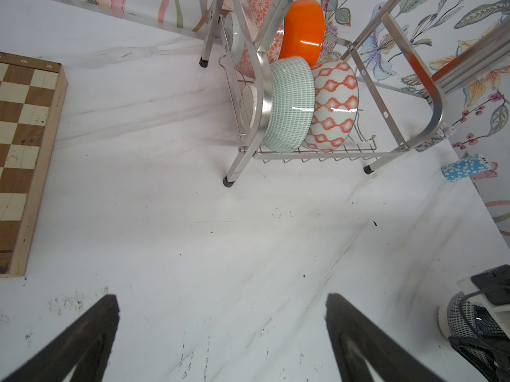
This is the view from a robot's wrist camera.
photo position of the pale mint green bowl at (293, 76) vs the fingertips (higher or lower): higher
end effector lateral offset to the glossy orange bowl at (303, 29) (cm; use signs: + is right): +11.1
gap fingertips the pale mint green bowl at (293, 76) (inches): 8.8
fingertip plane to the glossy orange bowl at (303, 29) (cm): 29.0
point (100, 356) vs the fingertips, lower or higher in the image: lower
